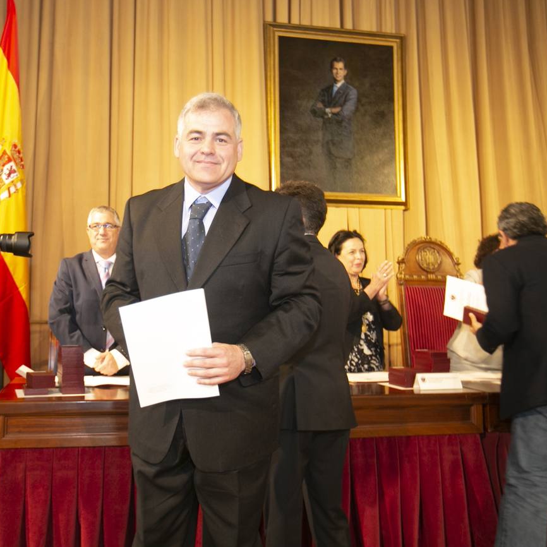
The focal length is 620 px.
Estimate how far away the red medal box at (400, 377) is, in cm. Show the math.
Endpoints: (387, 372), (416, 372)
Real span: about 12.6 cm
Apparent span = 416 - 387 = 29 px
Depth = focal length * real span / apparent span = 620 * 12.6 / 29 = 269.4 cm
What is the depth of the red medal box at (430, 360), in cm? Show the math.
Endpoints: (412, 361), (449, 361)
Real span: about 17.8 cm
Apparent span = 449 - 412 = 37 px
Depth = focal length * real span / apparent span = 620 * 17.8 / 37 = 298.3 cm
